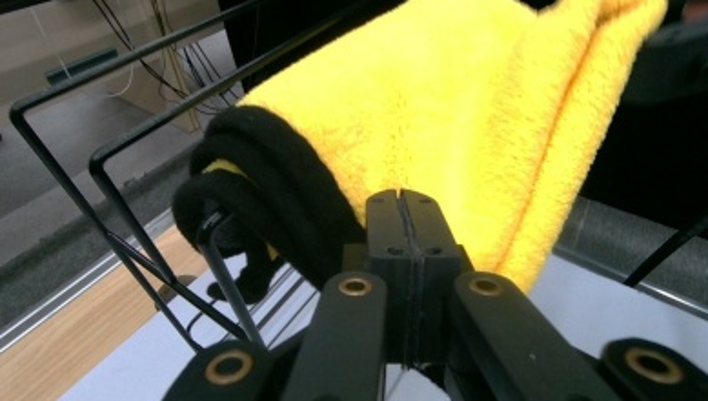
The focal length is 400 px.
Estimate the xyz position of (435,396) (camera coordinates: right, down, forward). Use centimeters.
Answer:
(6.7, 16.1, 32.2)

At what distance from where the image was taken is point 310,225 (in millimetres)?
100

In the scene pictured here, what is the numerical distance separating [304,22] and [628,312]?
1150mm

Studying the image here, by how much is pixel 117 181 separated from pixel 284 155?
1558 mm

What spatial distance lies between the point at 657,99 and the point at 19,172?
185.5cm

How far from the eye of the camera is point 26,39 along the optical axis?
1.04m

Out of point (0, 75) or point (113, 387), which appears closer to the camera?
point (113, 387)

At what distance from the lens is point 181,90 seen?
4.880 feet

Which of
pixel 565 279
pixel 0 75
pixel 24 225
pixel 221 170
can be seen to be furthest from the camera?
pixel 24 225

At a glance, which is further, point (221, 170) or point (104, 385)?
point (104, 385)

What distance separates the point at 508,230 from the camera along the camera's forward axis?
10.9 centimetres

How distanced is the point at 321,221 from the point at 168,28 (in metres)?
1.52

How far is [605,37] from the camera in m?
0.12

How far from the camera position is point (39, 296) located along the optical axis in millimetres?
1092

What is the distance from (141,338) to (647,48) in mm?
408

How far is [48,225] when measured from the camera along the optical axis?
1263mm

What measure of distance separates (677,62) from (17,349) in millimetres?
520

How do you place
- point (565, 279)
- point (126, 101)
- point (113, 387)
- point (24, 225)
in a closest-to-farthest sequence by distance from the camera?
point (113, 387) → point (565, 279) → point (24, 225) → point (126, 101)

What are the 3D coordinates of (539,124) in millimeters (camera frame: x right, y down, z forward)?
(58, -24, 124)

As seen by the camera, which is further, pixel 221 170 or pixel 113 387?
pixel 113 387

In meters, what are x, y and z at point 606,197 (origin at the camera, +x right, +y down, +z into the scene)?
(0.643, -0.007, 0.994)

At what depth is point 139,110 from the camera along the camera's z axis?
1724 millimetres

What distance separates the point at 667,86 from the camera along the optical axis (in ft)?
0.44
